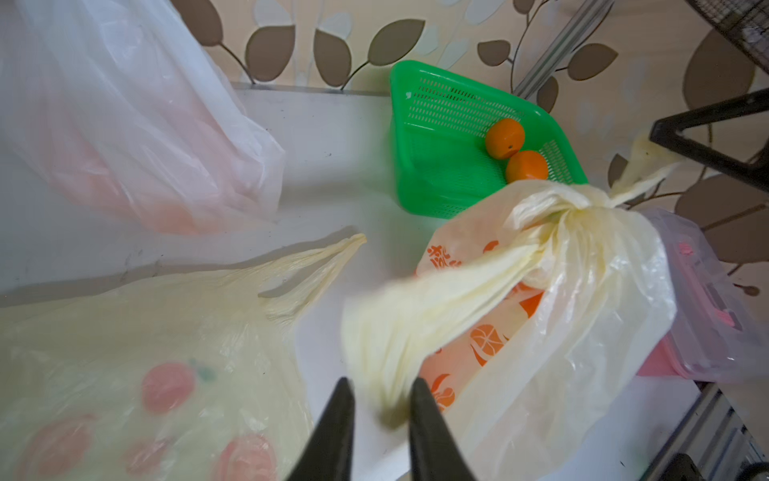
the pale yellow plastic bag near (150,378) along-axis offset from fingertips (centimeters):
10.3
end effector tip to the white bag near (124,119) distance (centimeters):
27.6
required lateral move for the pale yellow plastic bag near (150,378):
left
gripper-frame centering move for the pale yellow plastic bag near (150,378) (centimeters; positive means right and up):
[-21.3, -12.8]
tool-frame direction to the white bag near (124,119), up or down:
up
